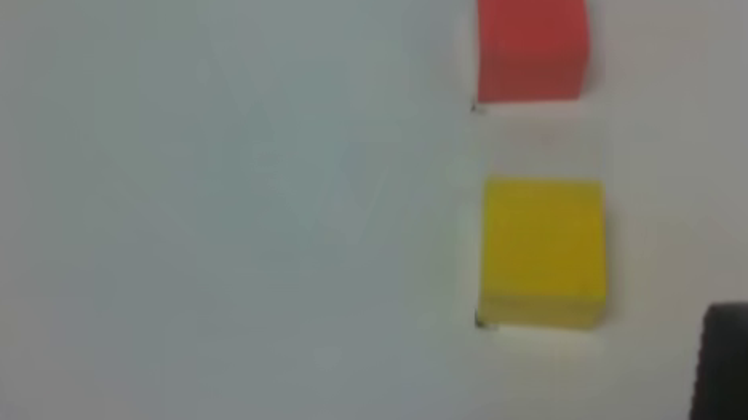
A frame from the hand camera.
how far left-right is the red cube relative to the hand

Probably 9.1 centimeters right.

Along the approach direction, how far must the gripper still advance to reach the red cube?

Close to 24.8 centimeters.

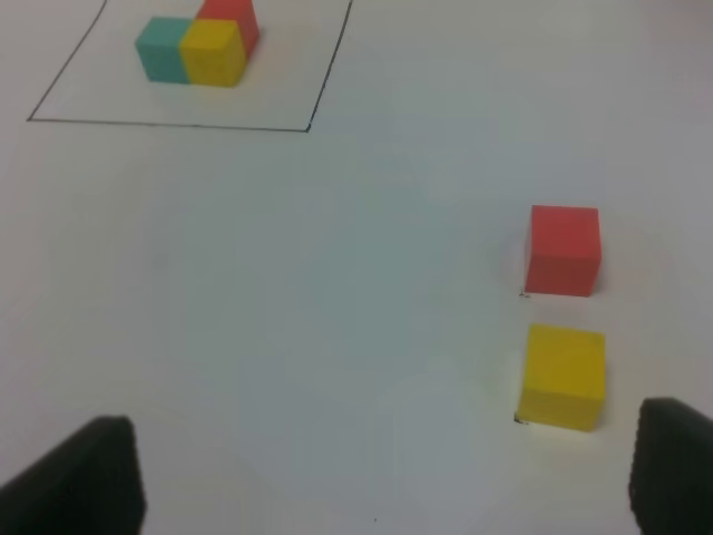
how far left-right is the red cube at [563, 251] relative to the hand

Probably 12.7 centimeters right.

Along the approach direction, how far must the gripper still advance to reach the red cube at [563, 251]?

Close to 27.4 centimeters.

